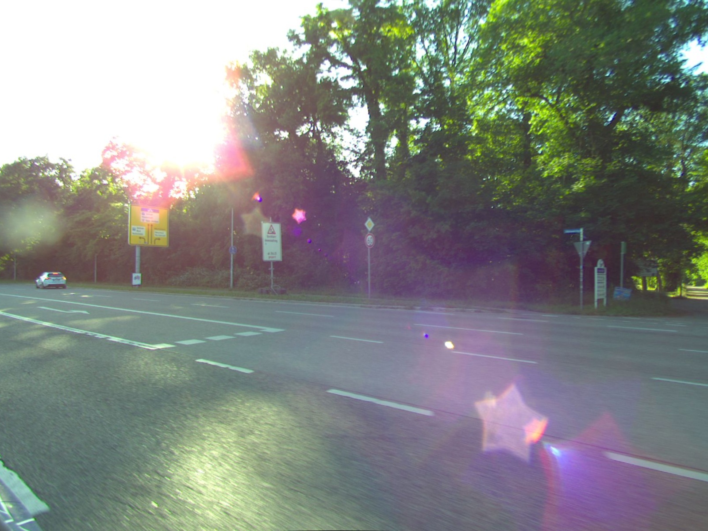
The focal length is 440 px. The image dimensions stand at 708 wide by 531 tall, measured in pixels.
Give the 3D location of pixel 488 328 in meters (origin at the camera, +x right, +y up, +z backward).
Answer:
(3.52, -1.60, -11.69)

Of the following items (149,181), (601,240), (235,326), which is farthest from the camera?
(149,181)

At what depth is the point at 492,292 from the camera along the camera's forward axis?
2117cm

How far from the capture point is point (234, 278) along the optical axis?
1296 inches

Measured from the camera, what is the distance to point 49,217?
60.0m

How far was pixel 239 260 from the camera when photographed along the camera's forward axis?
37167mm

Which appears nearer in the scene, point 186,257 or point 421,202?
point 421,202

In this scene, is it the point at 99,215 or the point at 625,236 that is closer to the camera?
the point at 625,236

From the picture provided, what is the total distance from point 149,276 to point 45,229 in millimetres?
29317

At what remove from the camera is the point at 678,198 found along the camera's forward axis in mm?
19398

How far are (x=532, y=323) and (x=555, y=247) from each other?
10347 mm

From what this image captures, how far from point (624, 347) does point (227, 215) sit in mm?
31485

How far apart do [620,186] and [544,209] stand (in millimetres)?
5928

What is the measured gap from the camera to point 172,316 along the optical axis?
48.7 ft

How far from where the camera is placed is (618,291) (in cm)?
1963

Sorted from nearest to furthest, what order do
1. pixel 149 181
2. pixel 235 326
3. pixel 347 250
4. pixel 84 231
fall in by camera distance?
pixel 235 326
pixel 347 250
pixel 84 231
pixel 149 181

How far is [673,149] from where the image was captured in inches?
771

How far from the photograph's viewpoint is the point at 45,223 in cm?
5995

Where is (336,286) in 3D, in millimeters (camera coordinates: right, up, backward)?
(-1144, -1328, -28188)

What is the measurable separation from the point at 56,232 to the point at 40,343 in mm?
60010

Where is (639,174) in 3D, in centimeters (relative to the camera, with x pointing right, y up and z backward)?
(1481, 460, -2341)

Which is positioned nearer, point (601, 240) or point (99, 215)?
point (601, 240)

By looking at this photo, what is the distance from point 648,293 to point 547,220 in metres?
5.79
